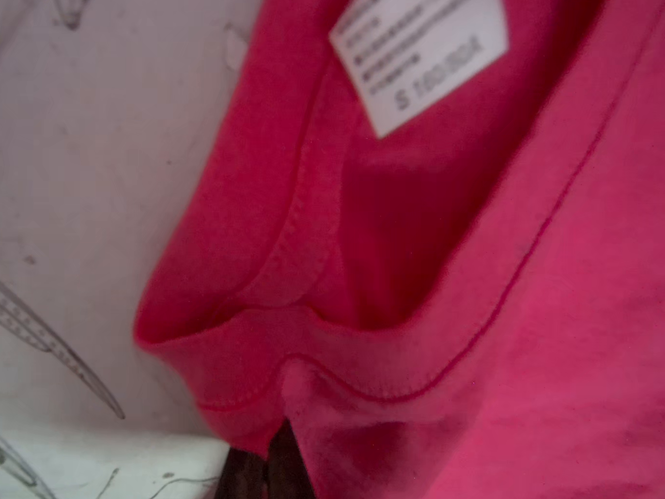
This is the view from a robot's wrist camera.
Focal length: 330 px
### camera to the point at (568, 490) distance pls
Looks like 12.8 cm.

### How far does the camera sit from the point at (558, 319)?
Depth: 9.6 cm.

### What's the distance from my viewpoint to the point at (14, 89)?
Estimated at 4.9 cm.

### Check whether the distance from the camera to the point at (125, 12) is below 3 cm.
no

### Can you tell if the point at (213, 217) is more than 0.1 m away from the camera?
no

